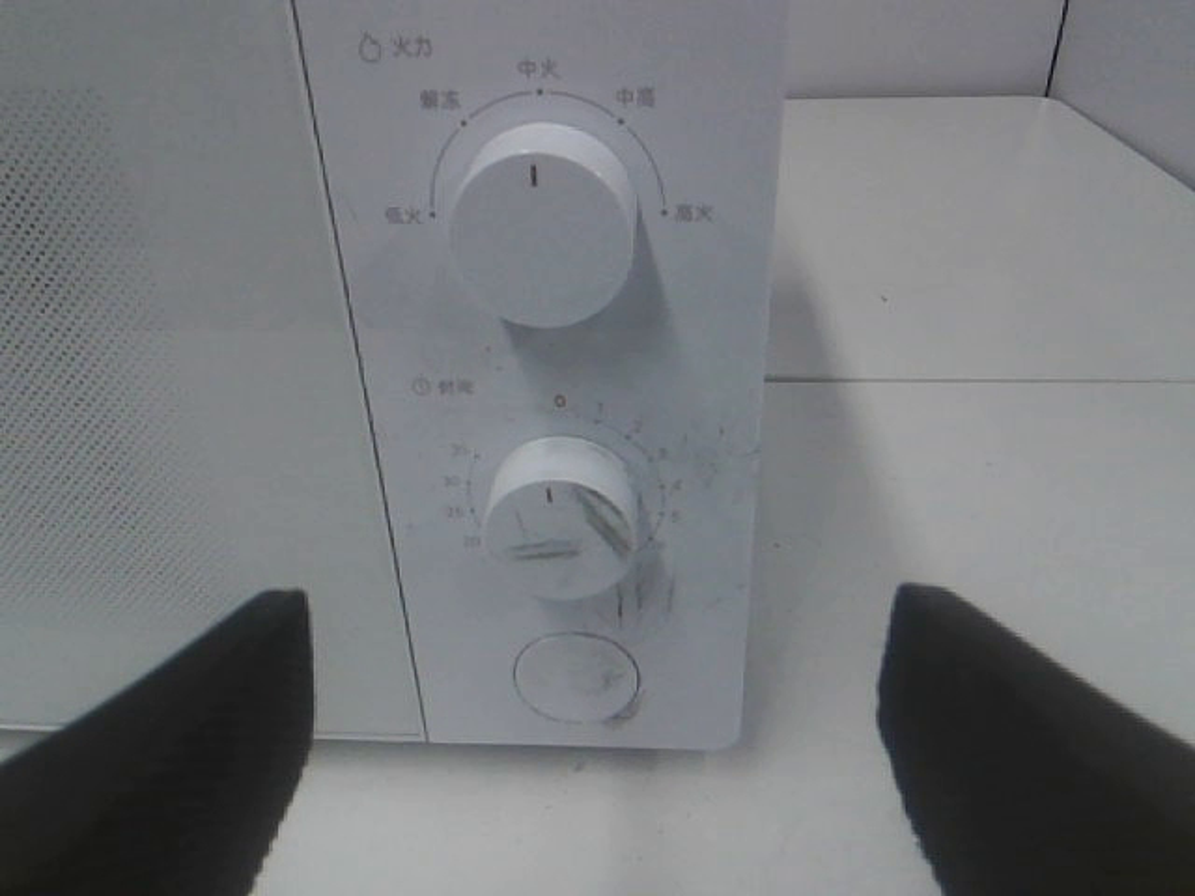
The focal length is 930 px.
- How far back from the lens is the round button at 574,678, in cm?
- Approx. 26.3 cm
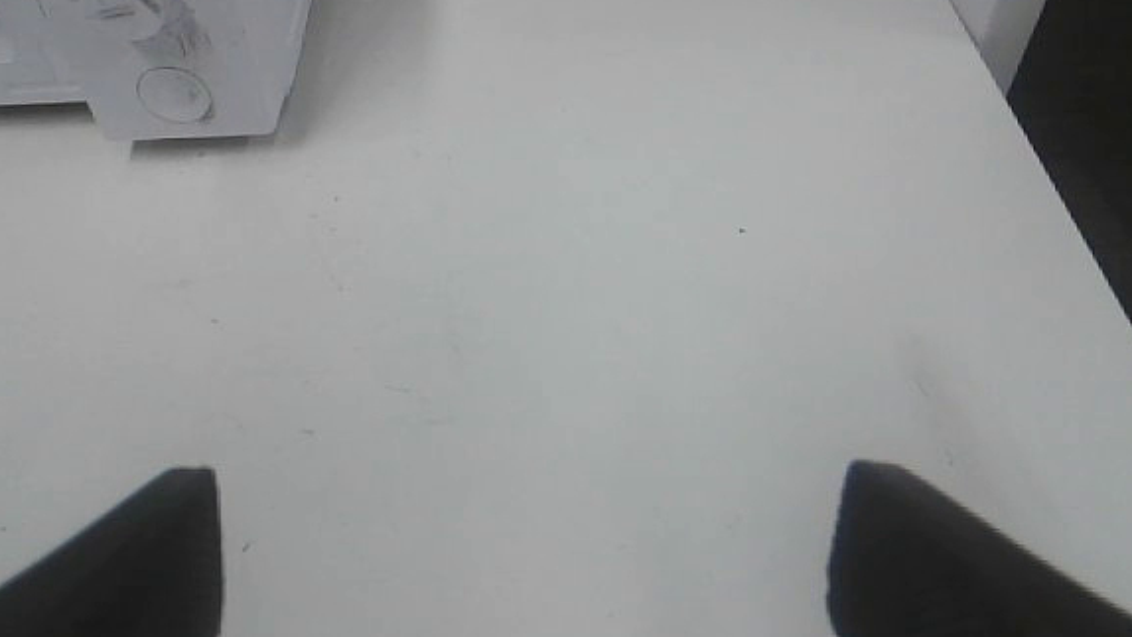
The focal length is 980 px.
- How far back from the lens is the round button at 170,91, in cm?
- Approx. 50.4 cm
